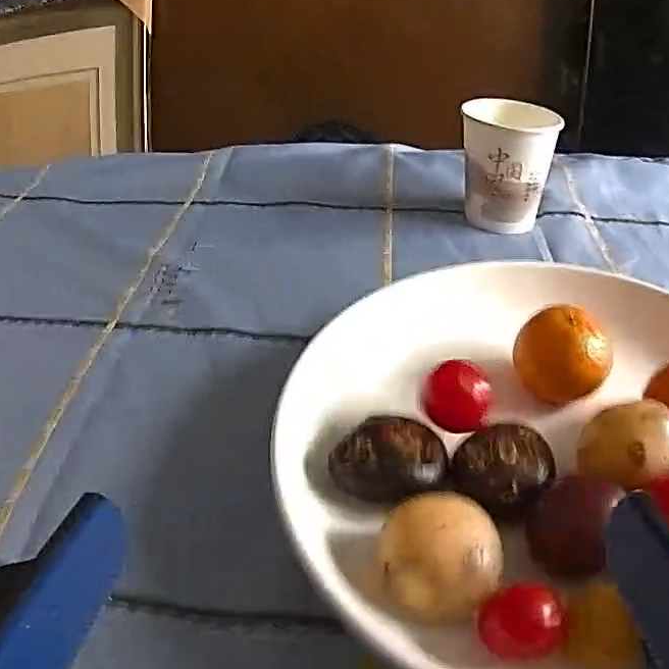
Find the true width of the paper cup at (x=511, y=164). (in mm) 61 millimeters
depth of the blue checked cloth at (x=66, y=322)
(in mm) 345 millimeters
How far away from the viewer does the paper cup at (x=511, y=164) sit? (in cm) 40.9 centimeters
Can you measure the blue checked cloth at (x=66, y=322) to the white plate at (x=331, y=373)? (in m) 0.180 meters
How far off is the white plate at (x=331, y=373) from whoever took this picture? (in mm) 272 millimeters
